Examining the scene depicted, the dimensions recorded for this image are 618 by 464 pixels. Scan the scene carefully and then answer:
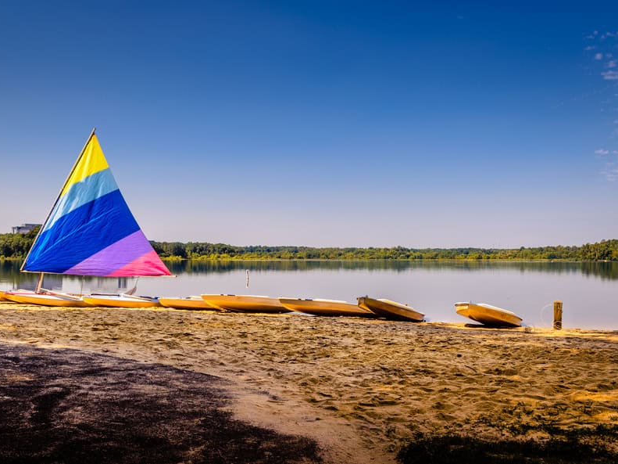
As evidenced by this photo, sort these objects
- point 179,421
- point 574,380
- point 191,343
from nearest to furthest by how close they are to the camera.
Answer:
point 179,421, point 574,380, point 191,343

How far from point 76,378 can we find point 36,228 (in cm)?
6974

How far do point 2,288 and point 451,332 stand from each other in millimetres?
28502

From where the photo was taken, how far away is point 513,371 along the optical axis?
847 centimetres

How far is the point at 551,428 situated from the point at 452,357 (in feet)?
14.5

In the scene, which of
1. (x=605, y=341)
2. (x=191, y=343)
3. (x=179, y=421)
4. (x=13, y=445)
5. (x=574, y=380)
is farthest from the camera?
(x=605, y=341)

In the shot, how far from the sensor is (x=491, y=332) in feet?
50.4

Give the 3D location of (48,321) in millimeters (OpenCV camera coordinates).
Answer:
(-6975, 2387, 12123)

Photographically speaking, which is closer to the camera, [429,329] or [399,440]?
[399,440]

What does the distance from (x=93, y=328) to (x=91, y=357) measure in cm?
402

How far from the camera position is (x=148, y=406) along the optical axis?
17.3 feet

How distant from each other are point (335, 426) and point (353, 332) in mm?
7694

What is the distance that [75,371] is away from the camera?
6.58m

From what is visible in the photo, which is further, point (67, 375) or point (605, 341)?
point (605, 341)

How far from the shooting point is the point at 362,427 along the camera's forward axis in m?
5.27

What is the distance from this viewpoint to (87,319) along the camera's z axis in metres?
12.9

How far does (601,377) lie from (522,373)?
1217mm

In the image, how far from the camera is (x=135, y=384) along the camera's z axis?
6.19 m

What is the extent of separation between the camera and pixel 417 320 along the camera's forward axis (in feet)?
58.6

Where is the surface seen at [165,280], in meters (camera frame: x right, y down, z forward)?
(-14.01, 4.74, 44.74)

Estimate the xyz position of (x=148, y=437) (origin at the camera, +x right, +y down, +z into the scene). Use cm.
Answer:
(-153, 195, 437)

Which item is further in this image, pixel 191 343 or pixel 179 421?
pixel 191 343

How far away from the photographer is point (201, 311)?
16987 mm
